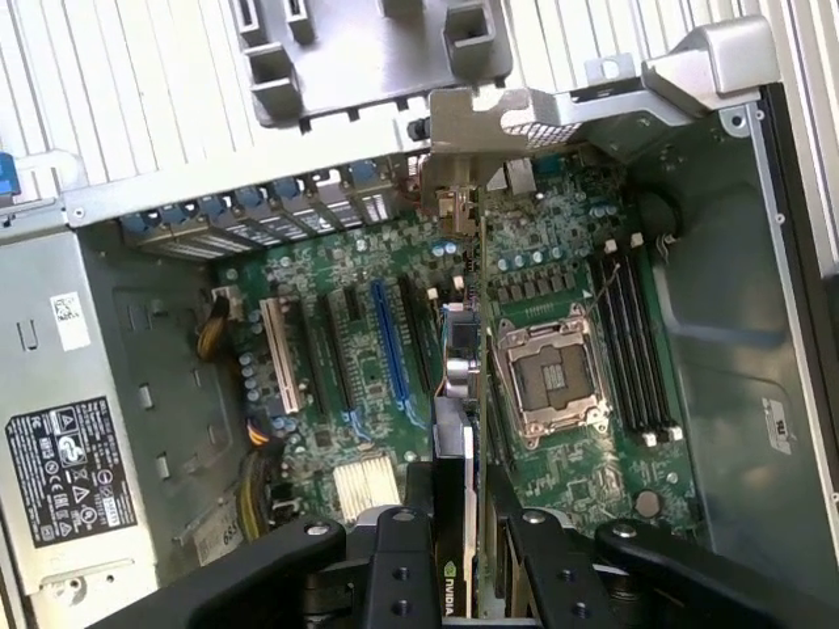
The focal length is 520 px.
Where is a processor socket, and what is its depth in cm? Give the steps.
Position in the image: (548, 361)
Edge pixels: (539, 326), (565, 429)
Apparent size = sqrt((565 - 539)**2 + (429 - 326)**2) = 106 px
Real size ~ 8.1 cm
Depth = focal length * real size / apparent size = 520 * 8.1 / 106 = 39.7 cm
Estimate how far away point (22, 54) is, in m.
0.40
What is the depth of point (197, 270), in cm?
37.0
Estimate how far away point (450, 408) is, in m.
0.16
